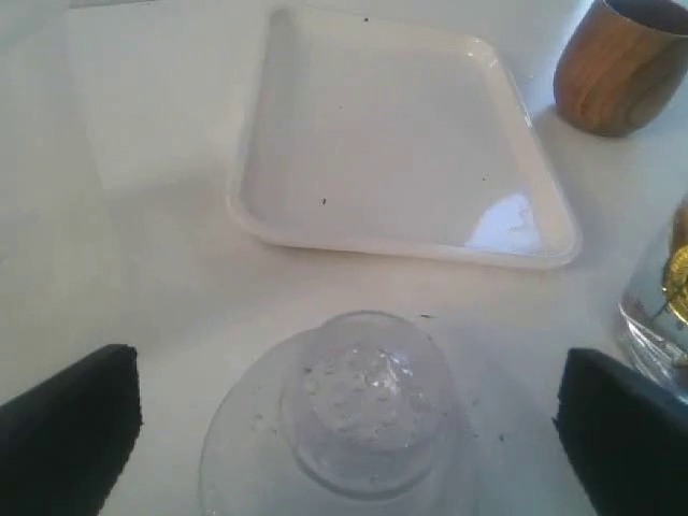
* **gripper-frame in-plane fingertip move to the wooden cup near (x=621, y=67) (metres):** right by 0.17, up by 0.05
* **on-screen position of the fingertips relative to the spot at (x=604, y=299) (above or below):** below
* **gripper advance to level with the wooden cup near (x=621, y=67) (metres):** 0.24
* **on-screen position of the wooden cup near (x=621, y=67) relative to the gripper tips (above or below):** above
